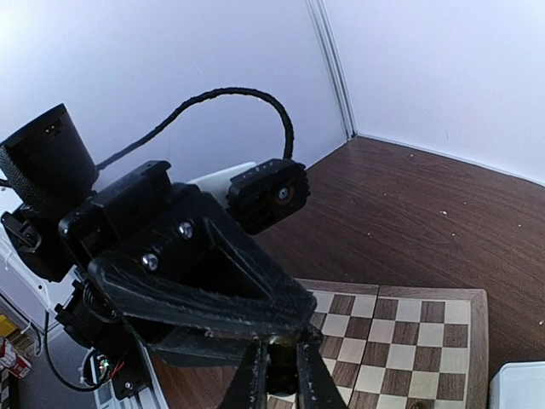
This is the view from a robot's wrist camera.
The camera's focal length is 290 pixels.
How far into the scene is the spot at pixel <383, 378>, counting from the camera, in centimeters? 25.2 centimeters
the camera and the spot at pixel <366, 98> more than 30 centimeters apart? yes
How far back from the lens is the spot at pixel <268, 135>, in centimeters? 70.2 centimeters
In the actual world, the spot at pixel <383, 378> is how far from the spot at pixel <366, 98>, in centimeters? 67.1 centimeters
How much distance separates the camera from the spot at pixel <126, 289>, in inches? 3.7 inches
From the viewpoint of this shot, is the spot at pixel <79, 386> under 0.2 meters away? no
